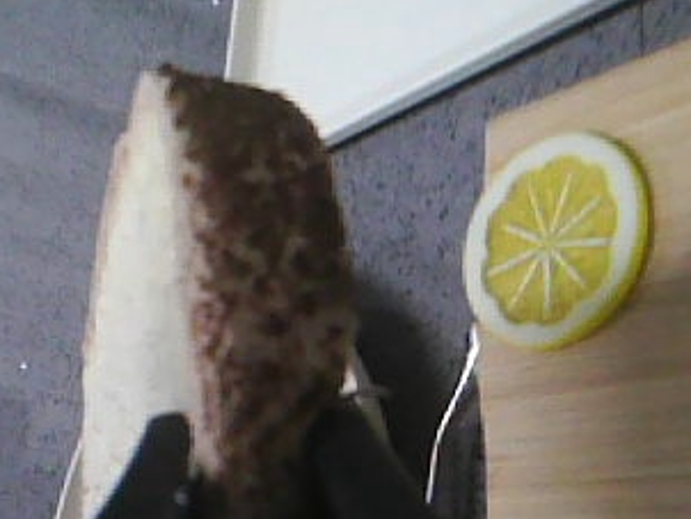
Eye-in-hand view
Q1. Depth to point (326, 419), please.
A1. 10.8 centimeters.

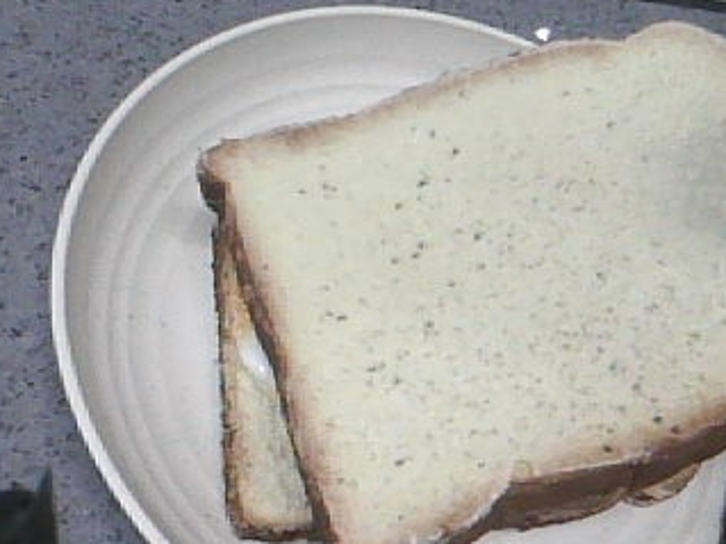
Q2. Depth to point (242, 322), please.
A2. 27.1 centimeters.

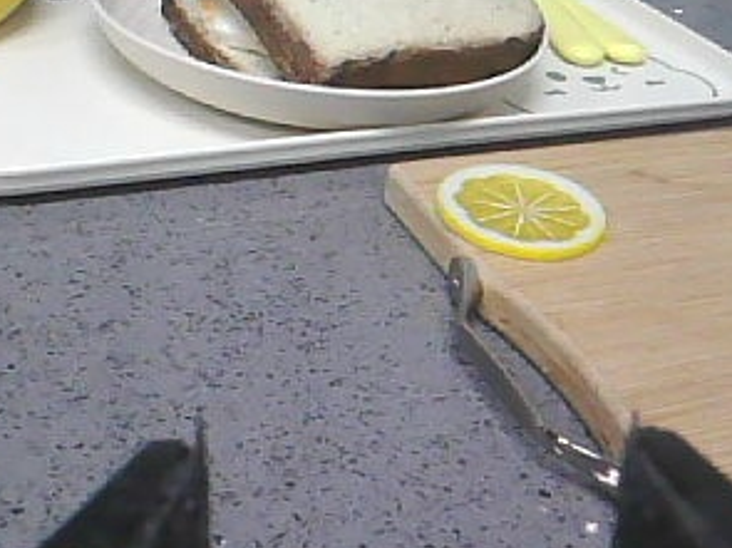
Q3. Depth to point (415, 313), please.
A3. 38.3 centimeters.

